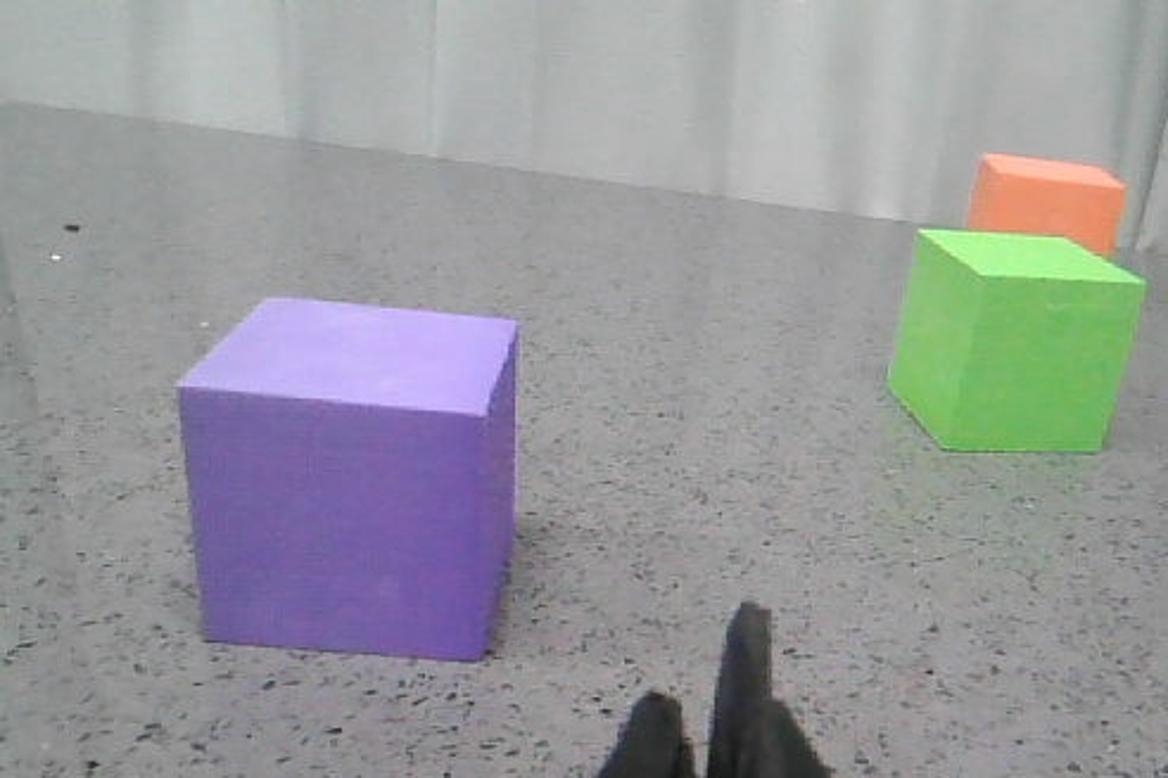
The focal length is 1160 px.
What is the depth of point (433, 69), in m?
0.717
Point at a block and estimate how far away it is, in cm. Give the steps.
Location: (1014, 342)
Opposite edges: (899, 321), (1122, 367)
Apparent size = √((1122 − 899)² + (367 − 321)²) = 228 px
Real size ≈ 8.1 cm
Distance = focal length × real size ÷ apparent size = 1160 × 8.1 ÷ 228 = 41.2 cm
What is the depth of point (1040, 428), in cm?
40.6
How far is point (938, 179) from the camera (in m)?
0.731
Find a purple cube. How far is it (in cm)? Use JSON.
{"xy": [350, 428], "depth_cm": 23.3}
